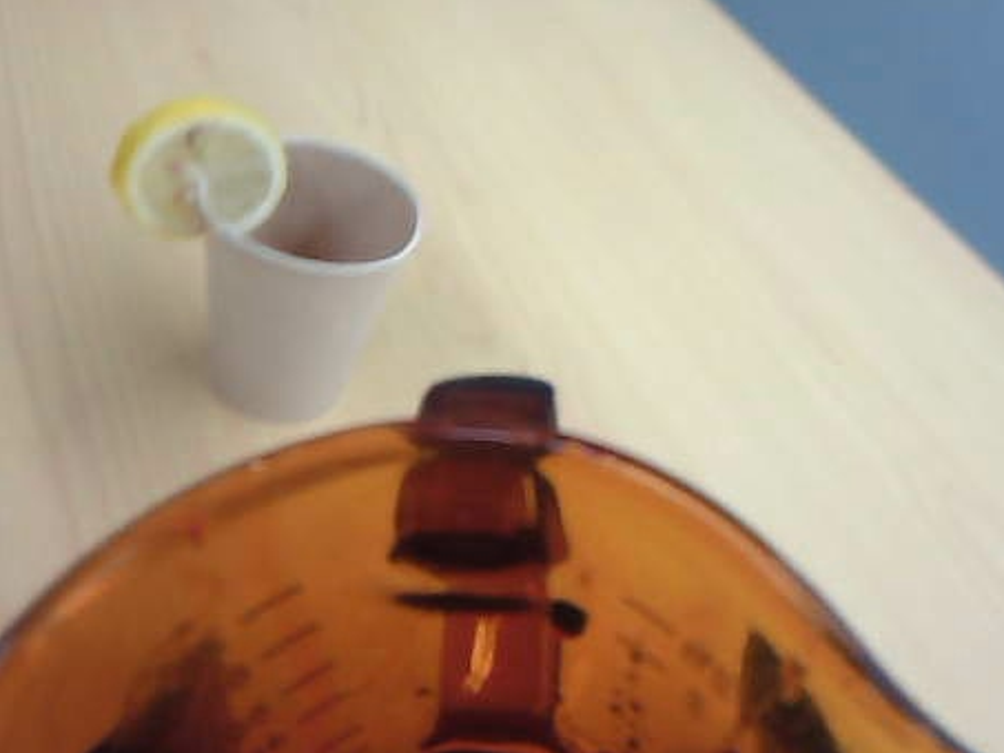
Which half of the picture would contain the cup, left or right, after a flip that keeps the left and right edges where they are?
Answer:
Left.
If you swept your gaze across the photo from one side edge to the other, which edge, left or right, should you start from to reach the cup as late as possible?
Answer:
Right.
